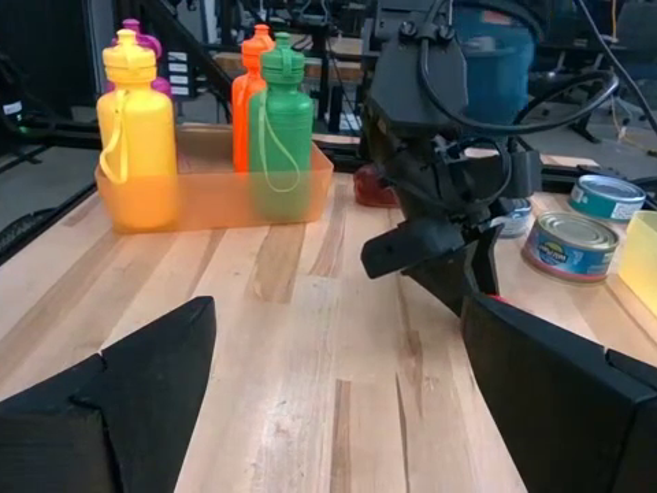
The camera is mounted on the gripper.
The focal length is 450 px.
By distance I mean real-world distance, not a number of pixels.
distance the spot at pixel <25, 275> to the spot at pixel <445, 232> ... 367mm
farther one between the spot at pixel <338, 155> and the spot at pixel <25, 275> ... the spot at pixel <338, 155>
depth reading for the spot at pixel <445, 232> ... 307mm
sensor-to-spot at pixel <278, 43> distance ... 462mm
the spot at pixel <26, 195> vs the spot at pixel <41, 51> farther ... the spot at pixel <41, 51>
camera range to the spot at pixel <59, 251> ... 430mm
